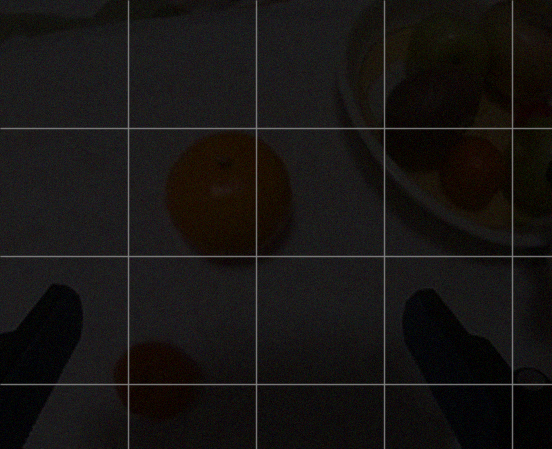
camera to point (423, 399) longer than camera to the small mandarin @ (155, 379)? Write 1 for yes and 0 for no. 1
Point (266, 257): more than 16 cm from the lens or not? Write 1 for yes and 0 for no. 1
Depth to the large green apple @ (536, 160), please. 20.2 cm
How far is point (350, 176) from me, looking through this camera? 23.3 cm
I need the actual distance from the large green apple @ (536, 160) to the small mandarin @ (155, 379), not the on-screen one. 22.2 cm
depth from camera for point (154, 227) 21.1 cm
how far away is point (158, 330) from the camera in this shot 19.3 cm
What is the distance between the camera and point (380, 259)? 21.8 cm
